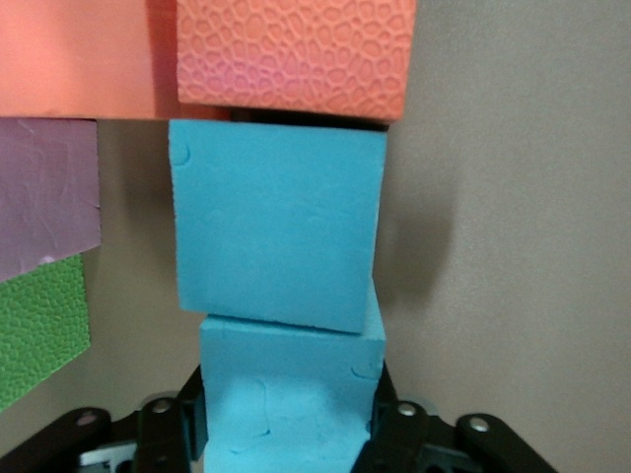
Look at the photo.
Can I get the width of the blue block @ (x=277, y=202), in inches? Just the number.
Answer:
2.3
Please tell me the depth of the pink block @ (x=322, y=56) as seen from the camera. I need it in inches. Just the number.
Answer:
3.7
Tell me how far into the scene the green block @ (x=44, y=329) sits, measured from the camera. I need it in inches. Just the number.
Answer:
6.9
